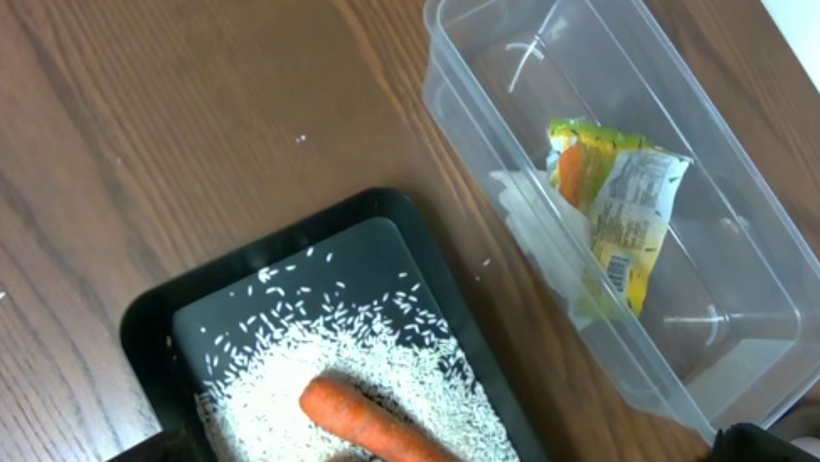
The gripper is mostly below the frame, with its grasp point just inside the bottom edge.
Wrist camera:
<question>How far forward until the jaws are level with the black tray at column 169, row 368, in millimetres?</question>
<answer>Close to 202 millimetres.</answer>
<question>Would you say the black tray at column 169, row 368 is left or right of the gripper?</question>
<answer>Left, that's it.</answer>
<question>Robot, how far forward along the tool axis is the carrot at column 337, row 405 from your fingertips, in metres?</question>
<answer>0.189 metres more.</answer>
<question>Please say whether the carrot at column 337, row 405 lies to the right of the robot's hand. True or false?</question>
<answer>False.</answer>
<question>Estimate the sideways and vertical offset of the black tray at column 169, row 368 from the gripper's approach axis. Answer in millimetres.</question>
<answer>Move the gripper 179 millimetres left and 135 millimetres down.</answer>
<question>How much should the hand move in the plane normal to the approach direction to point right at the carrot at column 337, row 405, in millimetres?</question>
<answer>To line the gripper up with the carrot at column 337, row 405 in its own frame, it should move 73 millimetres left and 152 millimetres down.</answer>
